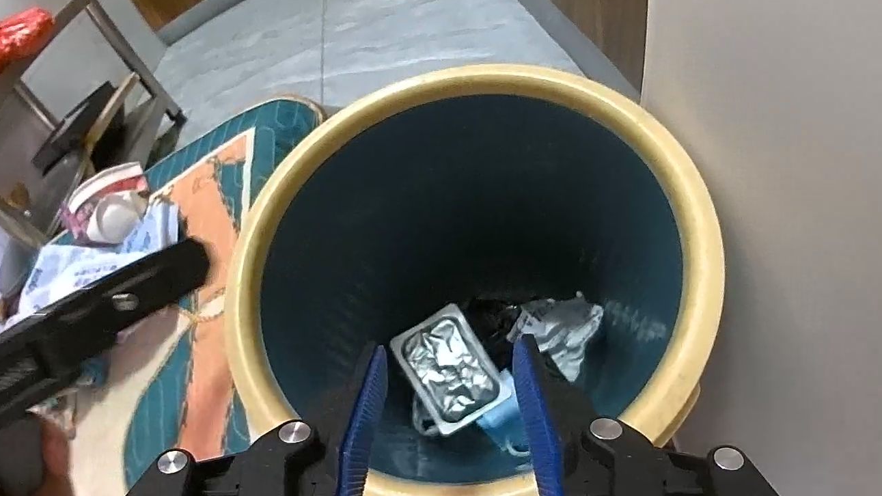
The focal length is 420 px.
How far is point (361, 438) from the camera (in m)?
0.080
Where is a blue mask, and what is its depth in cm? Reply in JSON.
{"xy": [507, 429], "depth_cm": 34.8}
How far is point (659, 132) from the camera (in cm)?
19.7
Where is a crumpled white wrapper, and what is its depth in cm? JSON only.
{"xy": [561, 330], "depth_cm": 35.1}
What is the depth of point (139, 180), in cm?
34.5
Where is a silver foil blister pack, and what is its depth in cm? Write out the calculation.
Location: (449, 378)
Opposite edges: (421, 323), (477, 417)
Size in pixels = √((477 - 421)² + (417 - 323)²) = 109 px
Actual size ≈ 9.5 cm
Distance from the camera = focal length × actual size / size in pixels = 420 × 9.5 / 109 = 36.6 cm
